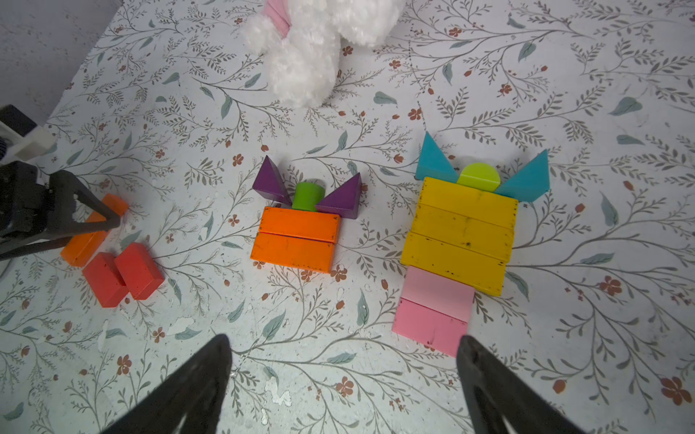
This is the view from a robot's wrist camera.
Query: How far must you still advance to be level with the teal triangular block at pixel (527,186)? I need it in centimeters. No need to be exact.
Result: 15
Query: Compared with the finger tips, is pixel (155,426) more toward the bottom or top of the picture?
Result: bottom
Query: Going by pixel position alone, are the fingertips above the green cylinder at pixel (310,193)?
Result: no
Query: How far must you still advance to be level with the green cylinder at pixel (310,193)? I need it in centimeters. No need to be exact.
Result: 19
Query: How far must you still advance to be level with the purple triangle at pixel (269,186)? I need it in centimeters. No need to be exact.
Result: 19
